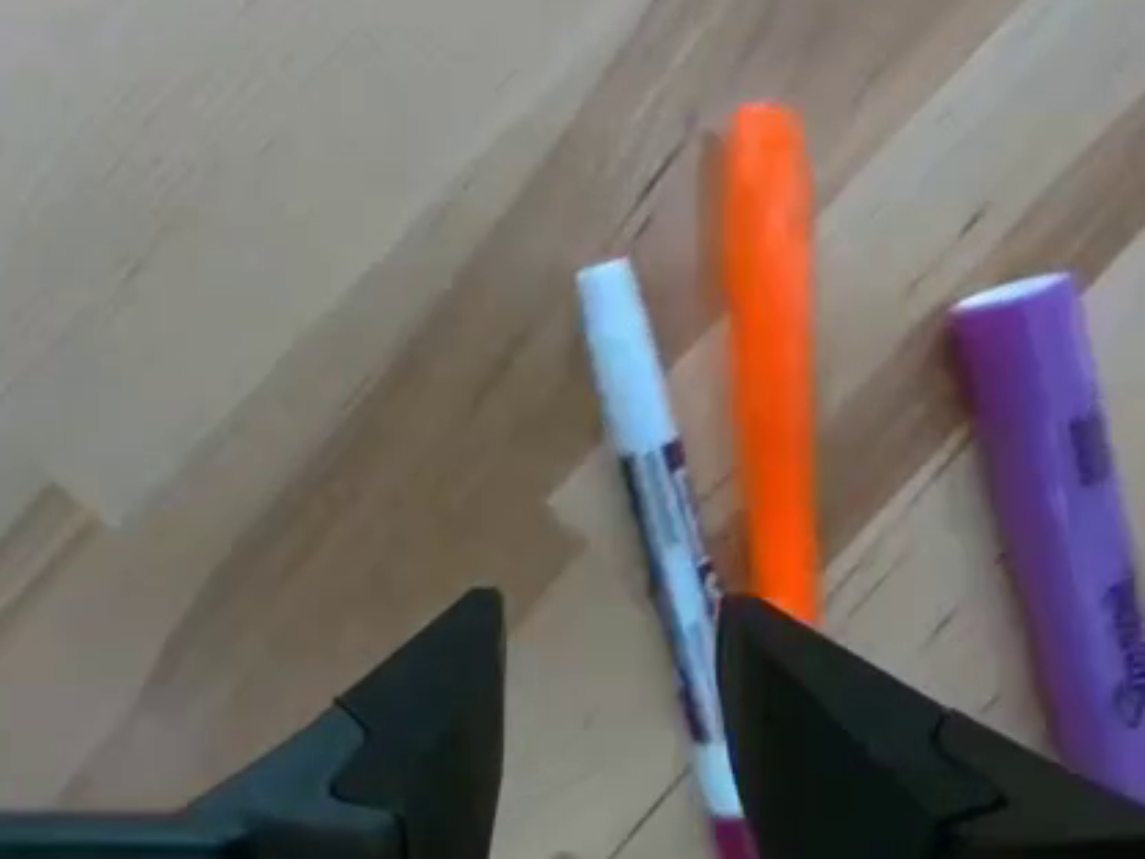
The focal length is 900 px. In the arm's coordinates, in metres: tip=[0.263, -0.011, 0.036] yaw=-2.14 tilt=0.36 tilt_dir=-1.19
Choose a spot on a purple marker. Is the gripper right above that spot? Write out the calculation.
Purple marker: at (1019, 320)
Where the gripper would land: (561, 594)
Error right in the image: about 0.067 m
Error up in the image: about 0.043 m
Image right, in the arm's axes = (cos(yaw), sin(yaw)) = (cos(-2.14), sin(-2.14)) = (-0.539, -0.842)
Image up, in the arm's axes = (-sin(yaw), cos(yaw)) = (0.842, -0.539)
Move = error right * image right + error up * image up = 0.067 * (-0.539, -0.842) + 0.043 * (0.842, -0.539) = (0.000, -0.080) m
Goal = tip + move = (0.263, -0.011) + (0.000, -0.080) = (0.263, -0.091) m
Distance to move = sqrt(0.000^2 + (-0.080)^2) = 0.080 m
Lined up (within 0.02 m)? 0.080 >= 0.02, so no
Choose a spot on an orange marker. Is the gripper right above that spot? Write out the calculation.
Orange marker: at (769, 188)
Where the gripper would land: (561, 594)
Error right in the image: about 0.029 m
Error up in the image: about 0.062 m
Image right, in the arm's axes = (cos(yaw), sin(yaw)) = (cos(-2.14), sin(-2.14)) = (-0.539, -0.842)
Image up, in the arm's axes = (-sin(yaw), cos(yaw)) = (0.842, -0.539)
Move = error right * image right + error up * image up = 0.029 * (-0.539, -0.842) + 0.062 * (0.842, -0.539) = (0.037, -0.058) m
Goal = tip + move = (0.263, -0.011) + (0.037, -0.058) = (0.300, -0.069) m
Distance to move = sqrt(0.037^2 + (-0.058)^2) = 0.069 m
Lined up (within 0.02 m)? 0.069 >= 0.02, so no
